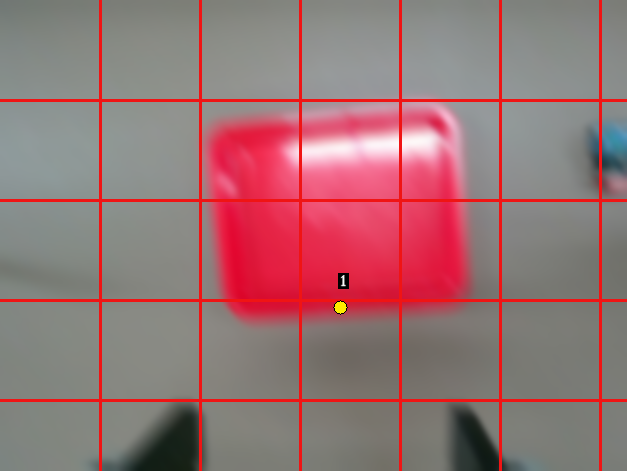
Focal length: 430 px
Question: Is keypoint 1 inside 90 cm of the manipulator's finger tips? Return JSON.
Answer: {"value": true}

